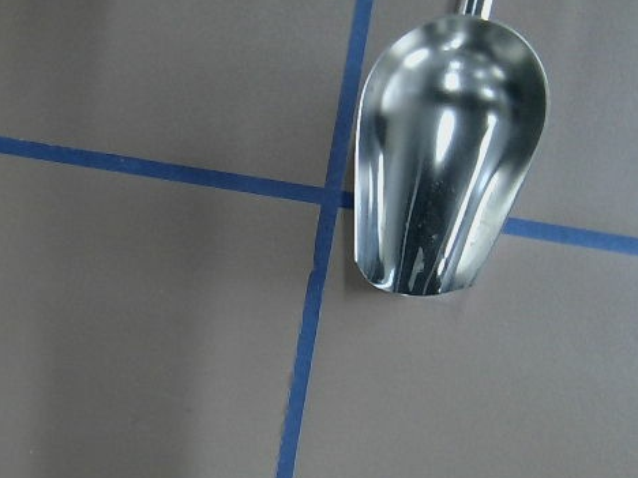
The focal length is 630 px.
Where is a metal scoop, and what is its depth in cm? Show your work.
Position in the image: (453, 97)
Edge pixels: (360, 102), (527, 165)
Size in the image = √((527 − 360)² + (165 − 102)²) = 178 px
True size ≈ 9.5 cm
Distance from the camera = focal length × true size / size in the image = 630 × 9.5 / 178 = 33.6 cm
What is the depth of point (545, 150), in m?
0.369
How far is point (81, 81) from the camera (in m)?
0.378
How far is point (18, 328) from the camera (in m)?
0.379
